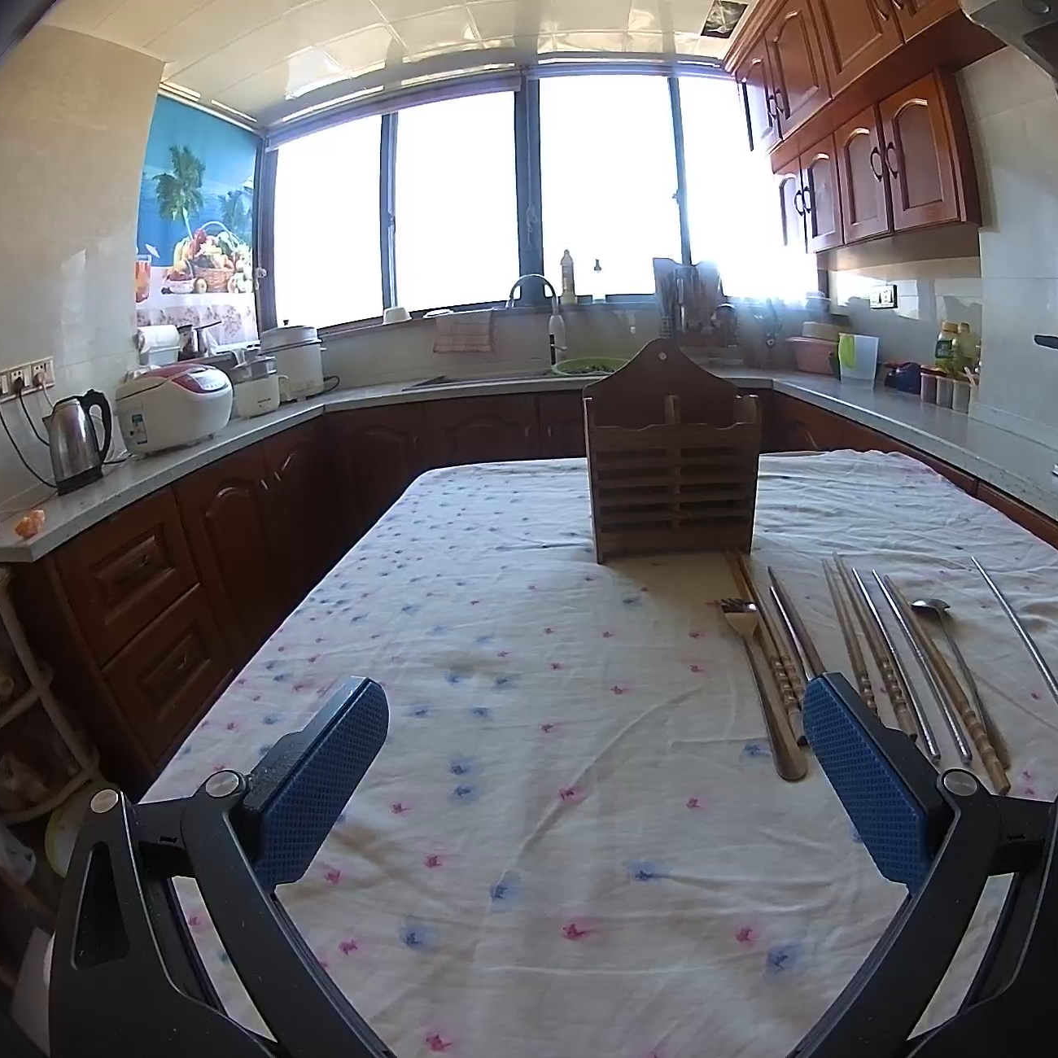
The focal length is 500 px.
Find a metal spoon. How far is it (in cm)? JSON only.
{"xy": [934, 608], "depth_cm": 31.7}
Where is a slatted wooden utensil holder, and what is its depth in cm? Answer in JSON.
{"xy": [672, 435], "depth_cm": 39.4}
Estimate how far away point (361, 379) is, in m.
1.919
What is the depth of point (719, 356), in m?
1.745
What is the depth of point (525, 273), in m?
1.939
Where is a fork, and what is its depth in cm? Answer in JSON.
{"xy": [740, 611], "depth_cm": 34.2}
